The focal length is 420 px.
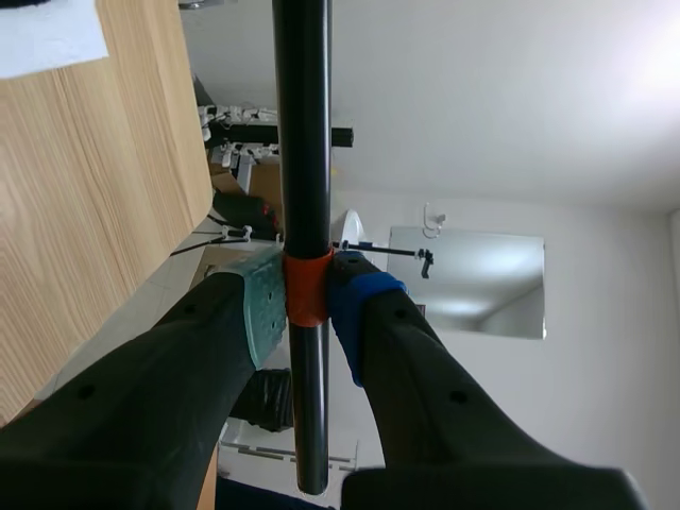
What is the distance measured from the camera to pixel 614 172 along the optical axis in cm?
210.0

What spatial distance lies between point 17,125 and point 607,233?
277.7cm

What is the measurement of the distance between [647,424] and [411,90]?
6.917 feet

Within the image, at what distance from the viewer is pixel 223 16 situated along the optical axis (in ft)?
4.89

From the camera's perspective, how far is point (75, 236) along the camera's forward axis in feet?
1.29

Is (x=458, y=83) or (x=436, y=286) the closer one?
(x=458, y=83)

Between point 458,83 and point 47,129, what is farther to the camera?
point 458,83

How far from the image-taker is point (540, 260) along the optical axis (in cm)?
245.6

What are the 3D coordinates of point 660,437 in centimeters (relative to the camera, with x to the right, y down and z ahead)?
(164.1, 96.8, 214.6)

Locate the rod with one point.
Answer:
[304, 158]

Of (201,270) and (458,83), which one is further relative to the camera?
(201,270)

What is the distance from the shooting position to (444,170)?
2.32 meters

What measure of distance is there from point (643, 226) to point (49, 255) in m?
2.88

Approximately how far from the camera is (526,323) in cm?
239.5

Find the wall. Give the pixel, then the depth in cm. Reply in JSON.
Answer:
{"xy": [553, 96], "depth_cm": 166.5}

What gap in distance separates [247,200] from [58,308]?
1.89 meters

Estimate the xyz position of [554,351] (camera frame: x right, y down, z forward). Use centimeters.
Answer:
(116.7, 55.6, 232.4)

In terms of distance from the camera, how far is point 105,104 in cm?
41.5

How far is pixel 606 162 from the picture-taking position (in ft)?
6.66
